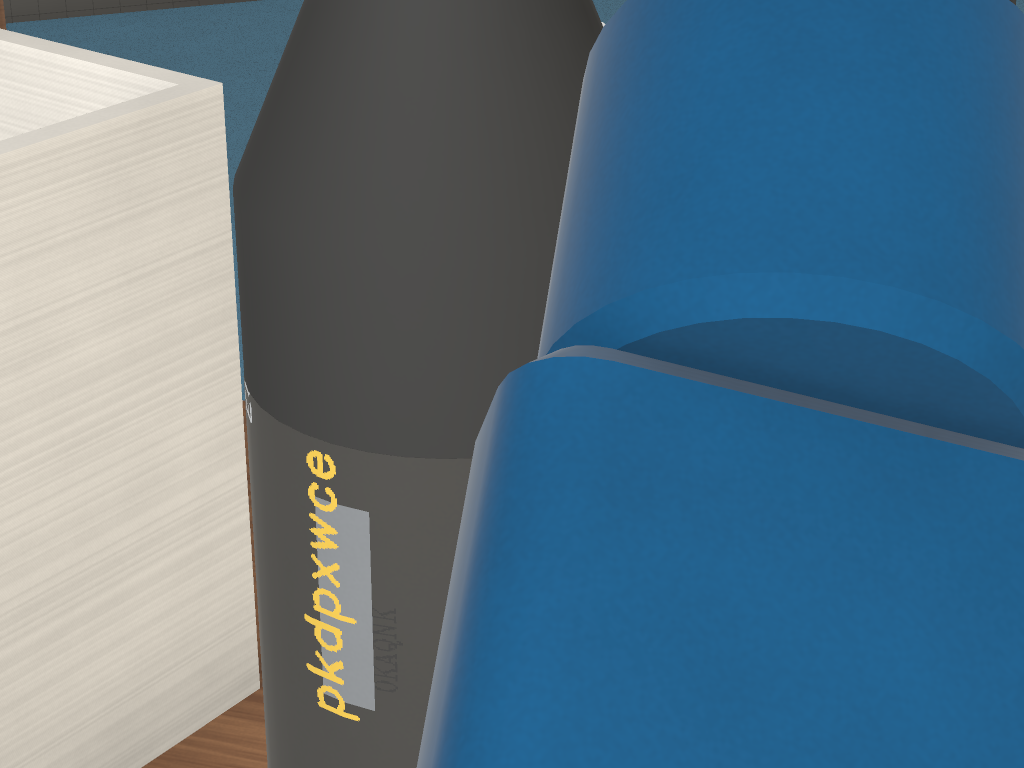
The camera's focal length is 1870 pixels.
between the spot at pixel (205, 504) and the spot at pixel (671, 252) which is further from camera
=> the spot at pixel (205, 504)
Please compute the straight-line distance between the spot at pixel (671, 252) and the spot at pixel (989, 210). Round it.
=> 3 centimeters
What's the camera's distance to the spot at pixel (881, 100)? Round it.
=> 18 centimeters
